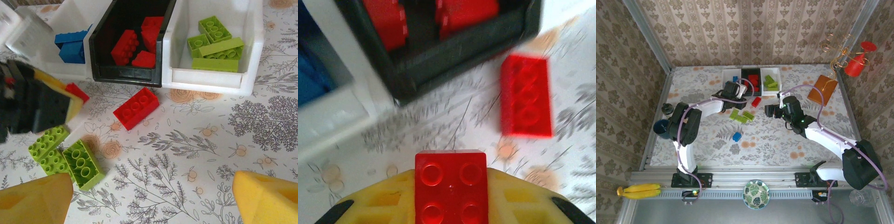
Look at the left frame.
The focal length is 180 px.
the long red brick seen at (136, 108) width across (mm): 37
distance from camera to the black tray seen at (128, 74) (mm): 284
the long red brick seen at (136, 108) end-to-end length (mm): 64
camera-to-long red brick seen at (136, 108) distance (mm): 271
